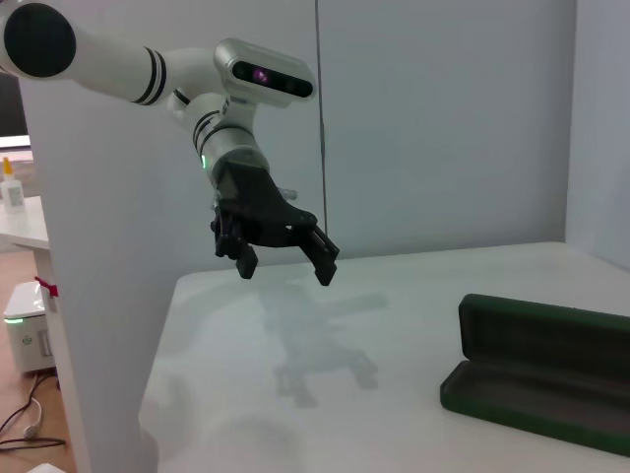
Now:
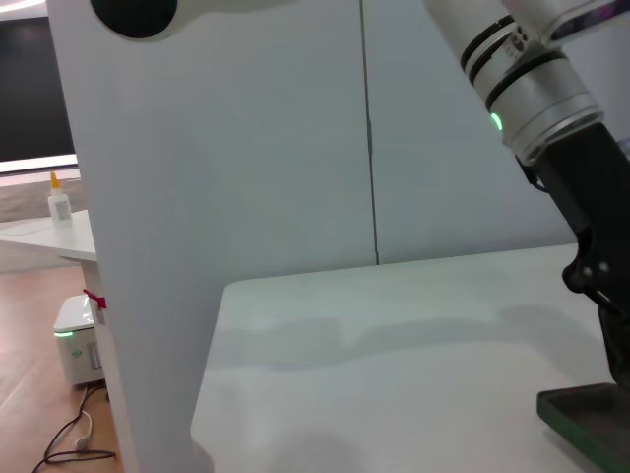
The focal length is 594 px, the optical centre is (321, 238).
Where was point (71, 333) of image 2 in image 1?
[21, 320]
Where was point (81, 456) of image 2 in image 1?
[30, 444]
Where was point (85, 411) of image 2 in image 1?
[34, 399]
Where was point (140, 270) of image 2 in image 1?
[93, 260]
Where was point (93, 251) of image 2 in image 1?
[45, 239]
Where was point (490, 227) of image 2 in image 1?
[434, 227]
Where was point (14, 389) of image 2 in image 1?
out of view
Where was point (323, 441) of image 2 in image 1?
[262, 426]
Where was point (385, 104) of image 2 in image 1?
[337, 108]
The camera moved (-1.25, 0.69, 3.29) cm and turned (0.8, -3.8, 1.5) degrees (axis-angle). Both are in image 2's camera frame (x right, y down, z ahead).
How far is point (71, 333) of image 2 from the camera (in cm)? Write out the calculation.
Match in image 1: (21, 320)
Lens distortion: small
Without the rotation = (21, 320) rotated by (-0.8, 3.8, -1.5) degrees = (71, 333)
Parallax in x = 71 - 71 = 0 px, too small to triangulate
Estimated depth ≈ 196.7 cm
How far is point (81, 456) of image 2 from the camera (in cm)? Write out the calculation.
Match in image 1: (30, 444)
Lens distortion: small
Without the rotation = (30, 444) rotated by (-0.8, 3.8, -1.5) degrees = (81, 454)
Parallax in y = 454 - 456 = -2 px, too small to triangulate
Estimated depth ≈ 163.5 cm
